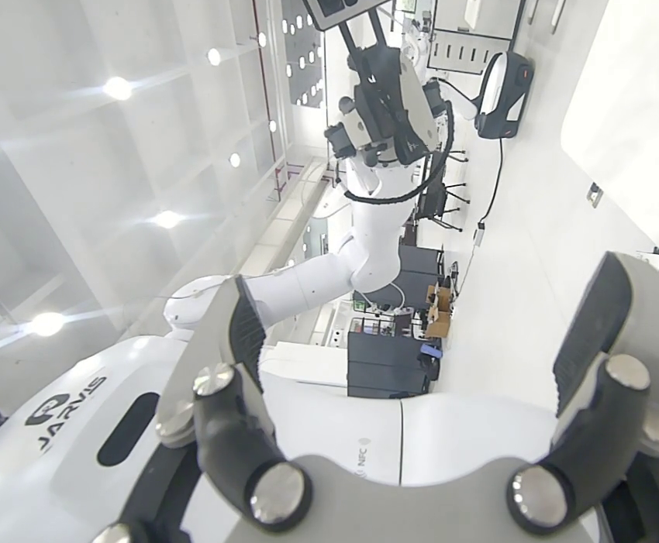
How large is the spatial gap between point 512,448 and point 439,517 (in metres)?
0.348

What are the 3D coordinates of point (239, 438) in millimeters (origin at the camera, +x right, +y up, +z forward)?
(-16, -32, 77)

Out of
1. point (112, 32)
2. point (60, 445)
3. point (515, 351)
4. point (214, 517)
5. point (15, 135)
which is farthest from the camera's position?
point (112, 32)

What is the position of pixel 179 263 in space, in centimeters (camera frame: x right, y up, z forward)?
(-233.3, 16.3, 650.4)

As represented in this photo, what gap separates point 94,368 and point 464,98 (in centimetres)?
317.8

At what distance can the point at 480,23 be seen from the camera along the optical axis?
2.605 meters

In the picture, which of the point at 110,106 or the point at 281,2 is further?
the point at 281,2

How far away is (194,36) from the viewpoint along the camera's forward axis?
5.877 m

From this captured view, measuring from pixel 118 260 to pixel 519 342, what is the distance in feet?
17.599

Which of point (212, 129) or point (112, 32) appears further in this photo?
point (212, 129)

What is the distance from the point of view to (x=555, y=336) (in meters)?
1.697

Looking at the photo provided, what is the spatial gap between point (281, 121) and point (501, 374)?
23.583 feet

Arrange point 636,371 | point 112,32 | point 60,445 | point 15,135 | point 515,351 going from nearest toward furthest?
point 636,371, point 60,445, point 515,351, point 15,135, point 112,32

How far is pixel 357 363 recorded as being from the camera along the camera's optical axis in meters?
4.936

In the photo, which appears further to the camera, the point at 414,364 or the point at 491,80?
the point at 414,364

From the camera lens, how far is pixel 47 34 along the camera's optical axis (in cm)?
438.7

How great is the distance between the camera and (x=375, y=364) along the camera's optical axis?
4830 mm

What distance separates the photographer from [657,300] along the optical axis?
0.066 m

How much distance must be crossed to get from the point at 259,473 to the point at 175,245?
6.741 m

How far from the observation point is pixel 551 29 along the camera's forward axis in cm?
201.4

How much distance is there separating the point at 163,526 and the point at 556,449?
0.251 ft

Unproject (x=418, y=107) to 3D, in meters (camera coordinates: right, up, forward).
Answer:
(0.049, 0.091, 0.178)

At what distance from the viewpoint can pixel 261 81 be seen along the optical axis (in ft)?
24.379
